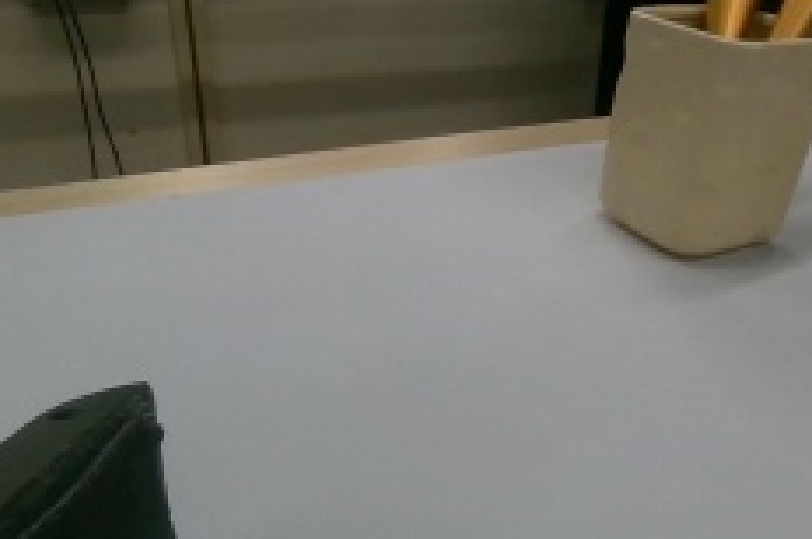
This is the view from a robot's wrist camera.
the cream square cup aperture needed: 9.7 centimetres
